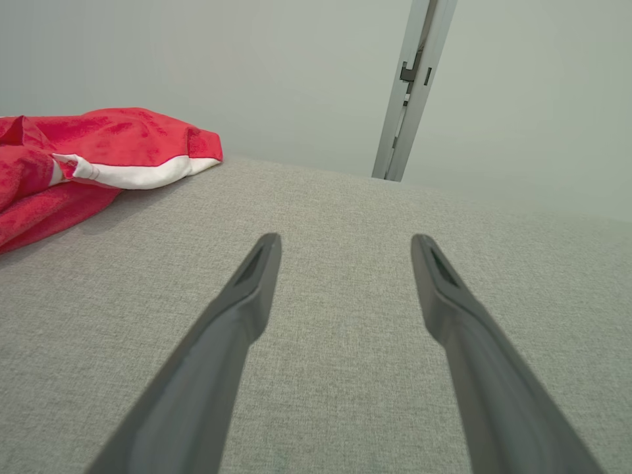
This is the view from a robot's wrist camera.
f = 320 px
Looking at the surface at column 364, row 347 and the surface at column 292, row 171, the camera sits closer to the surface at column 364, row 347.
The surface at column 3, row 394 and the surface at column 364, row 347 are 20.4 cm apart.
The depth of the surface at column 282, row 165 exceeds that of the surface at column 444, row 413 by 27.1 cm.
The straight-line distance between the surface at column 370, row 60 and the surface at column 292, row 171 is 34.6 cm.
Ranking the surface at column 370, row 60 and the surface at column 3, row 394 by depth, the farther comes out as the surface at column 370, row 60.
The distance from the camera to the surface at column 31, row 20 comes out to 60.3 cm.
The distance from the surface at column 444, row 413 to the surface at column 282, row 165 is 36.3 cm.
